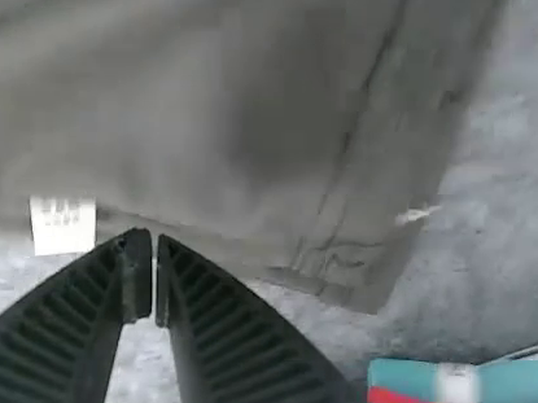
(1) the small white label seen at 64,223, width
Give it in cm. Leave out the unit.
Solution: 1.8
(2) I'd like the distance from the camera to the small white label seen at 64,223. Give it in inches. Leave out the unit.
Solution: 6.5
